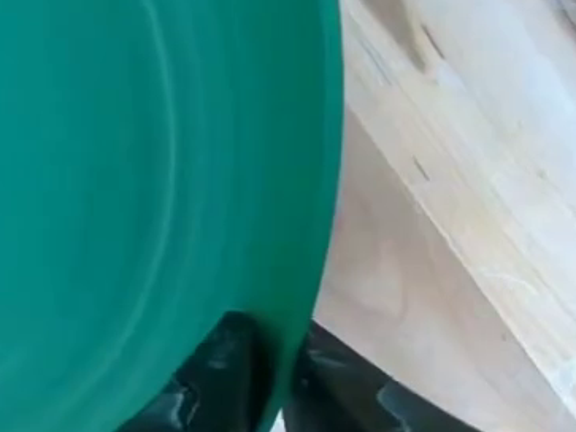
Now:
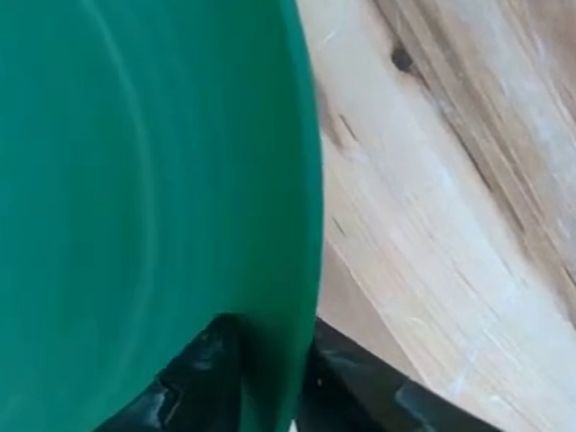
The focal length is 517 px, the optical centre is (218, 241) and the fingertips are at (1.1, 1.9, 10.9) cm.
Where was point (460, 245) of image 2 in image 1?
out of view
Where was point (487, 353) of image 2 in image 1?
out of view
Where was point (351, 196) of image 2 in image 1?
[435, 128]
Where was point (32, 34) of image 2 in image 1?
out of view
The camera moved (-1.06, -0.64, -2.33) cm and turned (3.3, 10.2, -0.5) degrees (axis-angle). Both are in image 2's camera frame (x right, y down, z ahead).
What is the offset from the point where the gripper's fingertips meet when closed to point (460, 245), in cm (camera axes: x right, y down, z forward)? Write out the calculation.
Same point in image 1: out of view, so can't triangulate
Depth by eye ≈ 17.0 cm
Right of the camera = (x − centre x) × depth ÷ focal length = (460 − 218) × 17.0 ÷ 517 = 8.0 cm
Down from the camera = (y − centre y) × depth ÷ focal length = (245 − 241) × 17.0 ÷ 517 = 0.1 cm
From the fingertips = (right, down, depth) − fingertips = (8.0, 0.1, 17.0) − (1.1, 1.9, 10.9) = (6.9, -1.8, 6.1) cm
Between the fingers? no
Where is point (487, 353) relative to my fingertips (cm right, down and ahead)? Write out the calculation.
Same point in image 1: out of view, so can't triangulate
Depth by eye ≈ 17.7 cm
Right of the camera = (x − centre x) × depth ÷ focal length = (487 − 218) × 17.7 ÷ 517 = 9.2 cm
Down from the camera = (y − centre y) × depth ÷ focal length = (353 − 241) × 17.7 ÷ 517 = 3.8 cm
From the fingertips = (right, down, depth) − fingertips = (9.2, 3.8, 17.7) − (1.1, 1.9, 10.9) = (8.1, 1.9, 6.8) cm
Between the fingers? no
